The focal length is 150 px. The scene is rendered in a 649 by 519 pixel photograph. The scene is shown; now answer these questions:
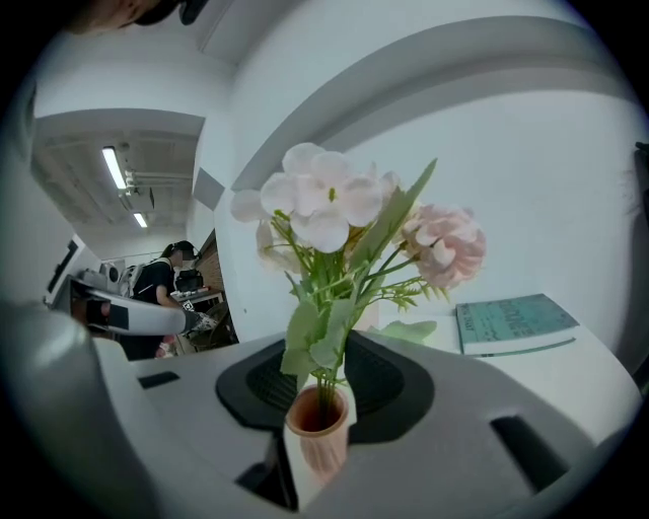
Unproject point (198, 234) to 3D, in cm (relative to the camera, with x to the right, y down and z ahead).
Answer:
(-216.8, -35.4, 216.2)

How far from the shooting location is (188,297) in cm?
160.0

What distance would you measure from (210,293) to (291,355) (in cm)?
240.2

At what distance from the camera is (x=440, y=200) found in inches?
12.96

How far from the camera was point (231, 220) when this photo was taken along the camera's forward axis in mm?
802

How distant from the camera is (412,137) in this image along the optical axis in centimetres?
34.0

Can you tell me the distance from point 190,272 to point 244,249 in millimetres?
2699

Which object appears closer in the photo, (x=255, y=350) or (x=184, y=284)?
(x=255, y=350)

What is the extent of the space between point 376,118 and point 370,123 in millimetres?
27

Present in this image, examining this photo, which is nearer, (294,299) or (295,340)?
(295,340)

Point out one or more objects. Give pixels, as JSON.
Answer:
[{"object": "small peach ribbed vase", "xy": [317, 435]}, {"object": "teal book", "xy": [512, 324]}]

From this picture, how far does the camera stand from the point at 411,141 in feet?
1.128

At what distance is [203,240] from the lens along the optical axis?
1826mm

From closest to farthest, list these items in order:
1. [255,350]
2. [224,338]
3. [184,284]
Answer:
[255,350], [224,338], [184,284]

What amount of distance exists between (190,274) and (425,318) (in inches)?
139.62

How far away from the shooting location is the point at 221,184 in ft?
2.542

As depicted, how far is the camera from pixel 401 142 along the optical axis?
363mm

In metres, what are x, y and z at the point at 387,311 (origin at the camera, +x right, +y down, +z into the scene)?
(0.192, 0.173, 0.433)
